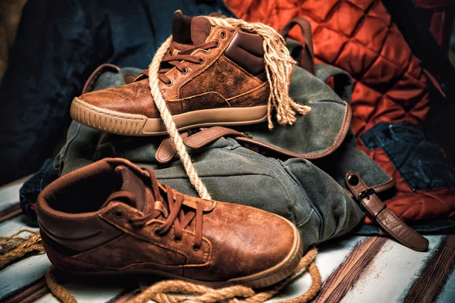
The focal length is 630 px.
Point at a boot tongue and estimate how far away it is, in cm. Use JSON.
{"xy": [133, 186], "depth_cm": 65.8}
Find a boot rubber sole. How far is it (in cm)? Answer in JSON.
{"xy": [244, 280], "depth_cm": 66.8}
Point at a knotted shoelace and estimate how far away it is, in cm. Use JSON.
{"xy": [164, 210], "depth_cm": 67.3}
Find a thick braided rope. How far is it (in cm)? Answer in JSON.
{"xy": [170, 120], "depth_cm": 75.1}
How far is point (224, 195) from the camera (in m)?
0.746
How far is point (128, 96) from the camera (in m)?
0.757
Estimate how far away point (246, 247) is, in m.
0.666
